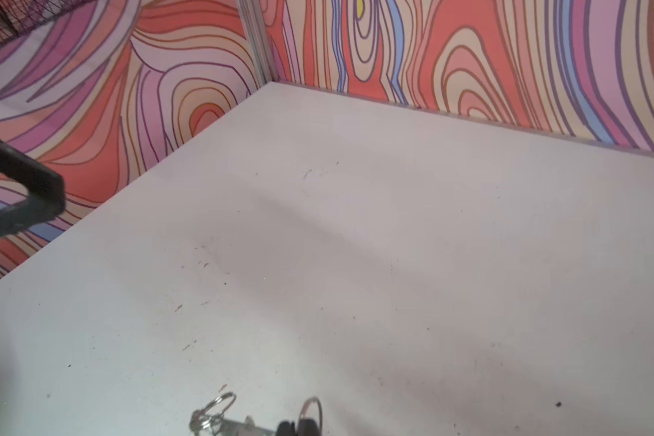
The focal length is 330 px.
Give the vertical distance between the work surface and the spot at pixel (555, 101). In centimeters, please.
2.4
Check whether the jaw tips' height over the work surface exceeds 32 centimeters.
no
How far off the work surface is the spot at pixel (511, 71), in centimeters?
5.4
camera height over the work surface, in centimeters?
30.6
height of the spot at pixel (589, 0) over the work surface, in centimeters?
13.1
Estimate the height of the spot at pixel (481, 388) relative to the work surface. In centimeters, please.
0.0
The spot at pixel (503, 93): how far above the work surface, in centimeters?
2.4
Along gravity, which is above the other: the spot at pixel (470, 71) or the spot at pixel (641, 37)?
spot at pixel (641, 37)
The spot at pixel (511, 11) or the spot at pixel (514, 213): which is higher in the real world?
spot at pixel (511, 11)
